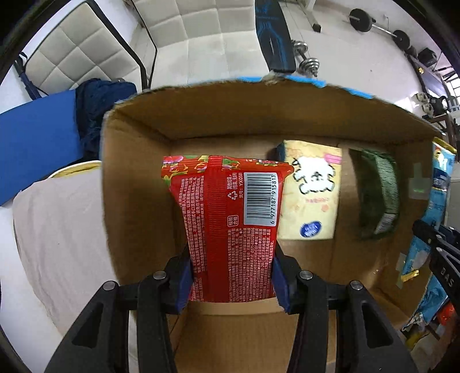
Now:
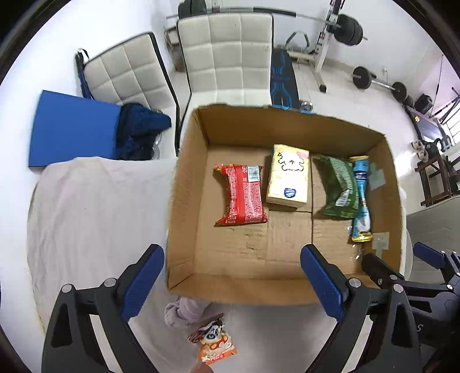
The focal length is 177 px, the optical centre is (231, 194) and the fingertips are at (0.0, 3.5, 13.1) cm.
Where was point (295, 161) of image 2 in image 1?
[322, 173]
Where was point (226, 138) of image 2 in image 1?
[196, 130]
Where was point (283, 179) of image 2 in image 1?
[301, 209]
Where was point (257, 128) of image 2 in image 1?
[251, 111]
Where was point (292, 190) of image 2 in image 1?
[314, 225]
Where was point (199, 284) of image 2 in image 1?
[193, 350]
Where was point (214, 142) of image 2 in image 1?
[177, 137]
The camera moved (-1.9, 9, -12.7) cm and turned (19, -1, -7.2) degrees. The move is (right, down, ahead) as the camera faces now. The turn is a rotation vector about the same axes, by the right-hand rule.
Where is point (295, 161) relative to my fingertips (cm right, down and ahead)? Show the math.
Same point in image 1: (322, 173)
Lens distortion: significant, but it mostly cancels in the depth
With the camera's turn undone = (322, 173) rotated by (-19, 1, 7.2) degrees = (327, 245)
Shift in y = 245 - 161 = 84 px
Pixels from centre = 245 - 194 = 51 px
Depth = (focal length * move down - pixels from centre * move ahead) / shift = (177 * 9 - 51 * (-12.7)) / 84 = (1593 - (-647.7)) / 84 = 2240.7 / 84 = 26.7 cm
Right of the camera: about 10.4 cm
Down from the camera: about -5.4 cm
From the fingertips = (right, down, depth) - fingertips = (10.4, -5.4, 26.7) - (0.0, 3.5, 13.1) = (10.4, -8.9, 13.6) cm
If I closed now, would that point be between the fingertips? no
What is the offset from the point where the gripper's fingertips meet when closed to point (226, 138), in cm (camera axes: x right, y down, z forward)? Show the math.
Same point in image 1: (196, 130)
Lens distortion: small
With the camera's turn undone = (196, 130) rotated by (-19, 1, 7.2) degrees = (205, 188)
Shift in y = 188 - 138 = 50 px
Pixels from centre = 188 - 194 = -6 px
Depth = (focal length * move down - pixels from centre * move ahead) / shift = (177 * 9 - (-6) * (-12.7)) / 50 = (1593 - 76.2) / 50 = 1516.8 / 50 = 30.3 cm
Right of the camera: about -0.8 cm
Down from the camera: about -10.0 cm
From the fingertips = (right, down, depth) - fingertips = (-0.8, -10.0, 30.3) - (0.0, 3.5, 13.1) = (-0.8, -13.5, 17.2) cm
If I closed now, would that point be between the fingertips? no
